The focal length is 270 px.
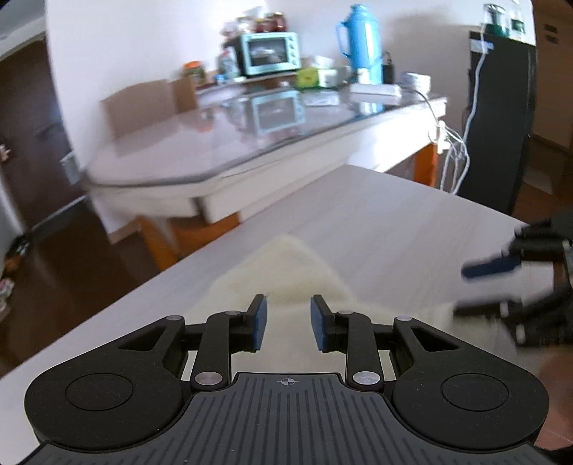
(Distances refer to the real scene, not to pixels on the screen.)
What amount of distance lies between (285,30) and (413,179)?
1353mm

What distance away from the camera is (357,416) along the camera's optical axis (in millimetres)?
48

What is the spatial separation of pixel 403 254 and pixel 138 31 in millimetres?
1840

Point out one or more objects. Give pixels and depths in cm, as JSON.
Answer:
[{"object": "small teal oven", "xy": [270, 53], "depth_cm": 147.7}, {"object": "blue flask", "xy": [360, 36], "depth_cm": 72.8}]

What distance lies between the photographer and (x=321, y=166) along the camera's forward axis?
426 millimetres

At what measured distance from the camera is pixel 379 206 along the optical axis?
0.359 m

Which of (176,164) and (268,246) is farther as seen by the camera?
(176,164)

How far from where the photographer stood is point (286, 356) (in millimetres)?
197

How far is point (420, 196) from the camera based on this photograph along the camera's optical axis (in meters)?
0.366

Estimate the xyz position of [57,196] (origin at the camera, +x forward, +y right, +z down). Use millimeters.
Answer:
(2153, -2561, -438)

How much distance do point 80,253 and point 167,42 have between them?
160.5 cm

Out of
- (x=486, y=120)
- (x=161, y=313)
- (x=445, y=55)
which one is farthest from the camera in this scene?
(x=445, y=55)

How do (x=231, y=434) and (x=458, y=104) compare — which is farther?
(x=458, y=104)

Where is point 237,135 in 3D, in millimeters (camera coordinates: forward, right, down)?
(429, -82, -171)

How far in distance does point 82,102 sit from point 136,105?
1.245 feet

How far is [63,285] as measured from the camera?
1292mm

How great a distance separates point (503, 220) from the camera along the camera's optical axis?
0.949ft

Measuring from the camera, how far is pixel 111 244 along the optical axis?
1600 millimetres
